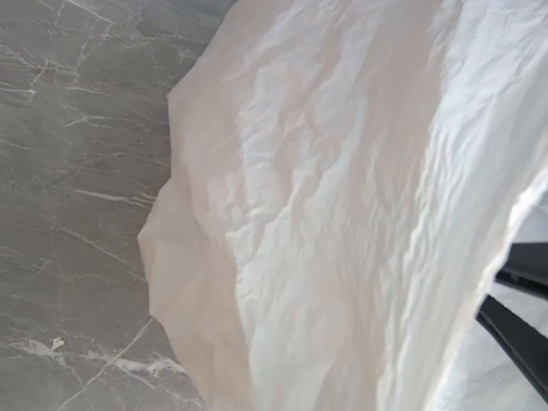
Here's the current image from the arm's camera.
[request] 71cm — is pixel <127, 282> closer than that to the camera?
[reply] Yes
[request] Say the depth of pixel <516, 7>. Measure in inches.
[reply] 4.1in
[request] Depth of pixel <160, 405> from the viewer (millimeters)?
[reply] 289mm
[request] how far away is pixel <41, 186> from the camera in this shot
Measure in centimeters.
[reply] 31.4cm
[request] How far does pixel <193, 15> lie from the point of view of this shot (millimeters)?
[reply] 362mm
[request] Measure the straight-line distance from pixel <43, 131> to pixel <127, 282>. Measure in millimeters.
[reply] 107mm
